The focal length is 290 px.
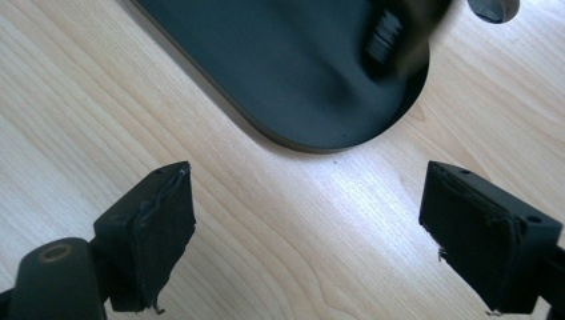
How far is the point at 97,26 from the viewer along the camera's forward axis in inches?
9.02

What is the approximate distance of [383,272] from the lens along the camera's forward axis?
21.7 cm

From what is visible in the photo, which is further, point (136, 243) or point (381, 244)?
point (381, 244)

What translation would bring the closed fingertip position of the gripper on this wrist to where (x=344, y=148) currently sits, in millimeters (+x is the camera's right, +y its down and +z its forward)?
(38, -15, 103)

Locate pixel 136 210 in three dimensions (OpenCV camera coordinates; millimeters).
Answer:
(-34, 12, 67)

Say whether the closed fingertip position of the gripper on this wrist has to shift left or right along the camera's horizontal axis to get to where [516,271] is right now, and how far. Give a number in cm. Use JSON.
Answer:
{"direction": "right", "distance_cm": 4.3}

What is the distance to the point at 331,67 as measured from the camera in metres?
0.237

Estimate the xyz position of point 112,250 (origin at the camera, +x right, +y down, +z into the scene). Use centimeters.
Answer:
(-3.7, 2.0, 6.3)

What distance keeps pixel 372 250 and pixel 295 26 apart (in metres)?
0.190

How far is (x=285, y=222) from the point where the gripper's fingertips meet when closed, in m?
0.113

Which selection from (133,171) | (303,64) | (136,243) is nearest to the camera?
(136,243)

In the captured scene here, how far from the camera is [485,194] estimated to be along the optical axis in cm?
7.2

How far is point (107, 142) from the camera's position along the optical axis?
0.712 ft

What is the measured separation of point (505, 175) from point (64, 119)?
1.150 ft

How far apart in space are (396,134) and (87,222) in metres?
0.244

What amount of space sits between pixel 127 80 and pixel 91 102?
0.102 feet

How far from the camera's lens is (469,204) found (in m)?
0.074

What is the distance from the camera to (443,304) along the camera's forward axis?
21.7cm

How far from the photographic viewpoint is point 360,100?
0.234 meters

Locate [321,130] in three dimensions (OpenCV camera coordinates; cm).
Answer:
(3.1, -2.3, 22.9)

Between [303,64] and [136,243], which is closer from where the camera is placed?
[136,243]

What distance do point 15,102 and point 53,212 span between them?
0.295 feet

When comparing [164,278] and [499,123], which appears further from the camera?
[499,123]

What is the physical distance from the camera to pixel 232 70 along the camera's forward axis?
0.759 feet

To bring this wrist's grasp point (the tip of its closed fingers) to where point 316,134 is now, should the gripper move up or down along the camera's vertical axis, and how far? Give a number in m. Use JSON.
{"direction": "up", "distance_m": 0.027}

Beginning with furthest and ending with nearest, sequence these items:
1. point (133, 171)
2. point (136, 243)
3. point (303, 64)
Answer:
point (303, 64) → point (133, 171) → point (136, 243)
